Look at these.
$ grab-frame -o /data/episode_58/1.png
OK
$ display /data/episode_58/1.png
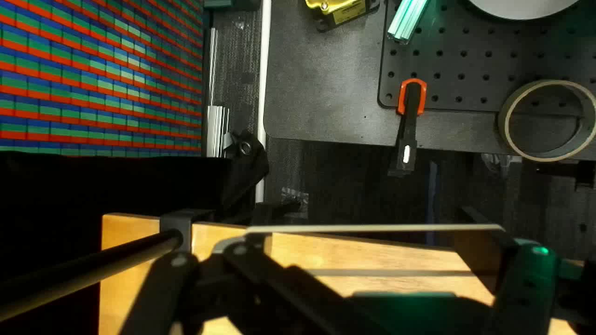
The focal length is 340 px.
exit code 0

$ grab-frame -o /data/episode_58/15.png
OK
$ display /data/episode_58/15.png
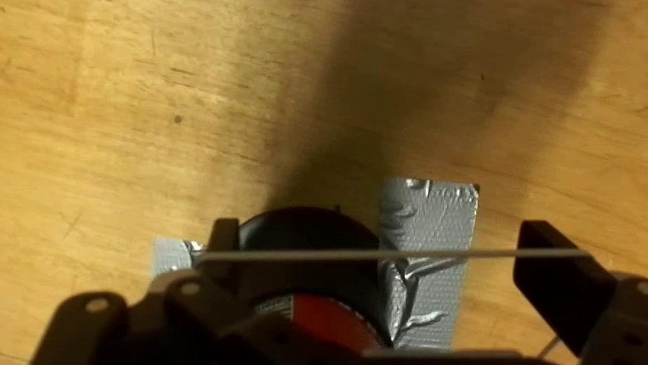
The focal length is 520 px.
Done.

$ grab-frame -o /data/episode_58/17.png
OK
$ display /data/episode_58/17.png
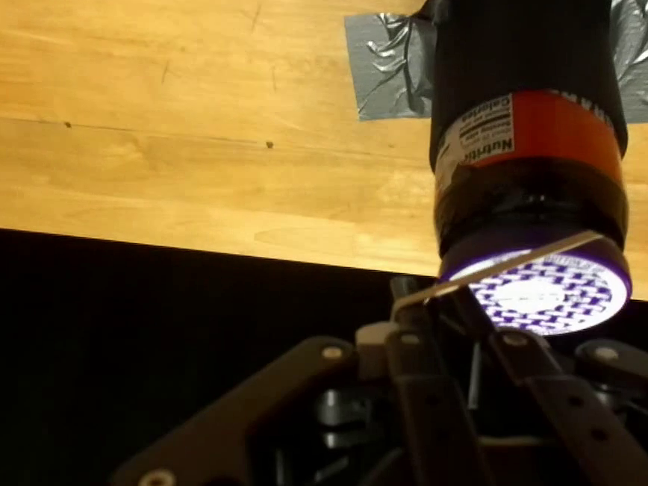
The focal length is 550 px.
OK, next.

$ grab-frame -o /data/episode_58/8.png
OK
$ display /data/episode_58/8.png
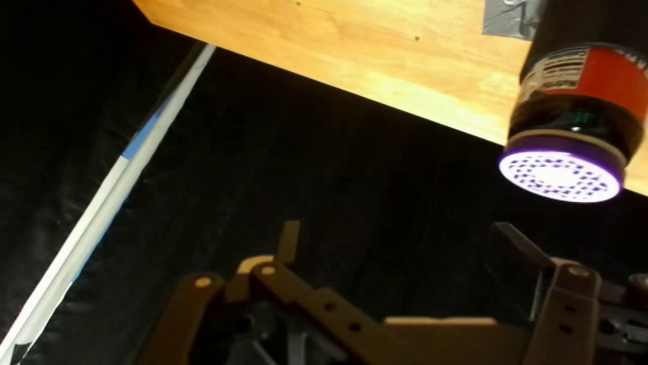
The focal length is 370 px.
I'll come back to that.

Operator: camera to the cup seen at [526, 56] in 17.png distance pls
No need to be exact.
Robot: 216 millimeters
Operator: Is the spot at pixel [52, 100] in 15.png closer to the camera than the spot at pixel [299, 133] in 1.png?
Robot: Yes
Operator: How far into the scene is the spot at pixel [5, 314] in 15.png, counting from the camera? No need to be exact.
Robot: 295 millimeters
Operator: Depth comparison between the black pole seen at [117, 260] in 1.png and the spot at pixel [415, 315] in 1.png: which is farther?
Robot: The black pole seen at [117, 260] in 1.png
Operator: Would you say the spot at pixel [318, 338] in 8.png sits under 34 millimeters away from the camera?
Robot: No
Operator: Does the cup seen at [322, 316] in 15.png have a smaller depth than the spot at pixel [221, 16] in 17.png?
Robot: Yes
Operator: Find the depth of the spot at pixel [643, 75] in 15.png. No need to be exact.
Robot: 260 millimeters
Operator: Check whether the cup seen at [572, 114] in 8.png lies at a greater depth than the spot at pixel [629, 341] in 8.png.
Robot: Yes
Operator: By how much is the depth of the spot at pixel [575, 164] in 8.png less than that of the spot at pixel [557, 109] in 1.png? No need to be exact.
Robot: 230 millimeters
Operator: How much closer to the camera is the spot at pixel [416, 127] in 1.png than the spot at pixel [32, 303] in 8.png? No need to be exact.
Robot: 240 millimeters
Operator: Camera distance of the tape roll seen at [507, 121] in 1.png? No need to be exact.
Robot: 441 millimeters
